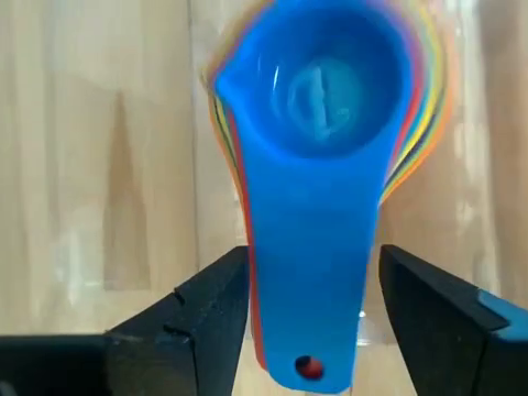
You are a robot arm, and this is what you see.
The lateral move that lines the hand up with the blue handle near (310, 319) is 0.3cm to the left.
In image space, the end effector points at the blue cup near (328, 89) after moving up.
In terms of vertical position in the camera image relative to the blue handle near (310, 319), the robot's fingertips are further up.
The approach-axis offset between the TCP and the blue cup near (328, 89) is 1.0cm.
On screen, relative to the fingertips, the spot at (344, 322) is lower.
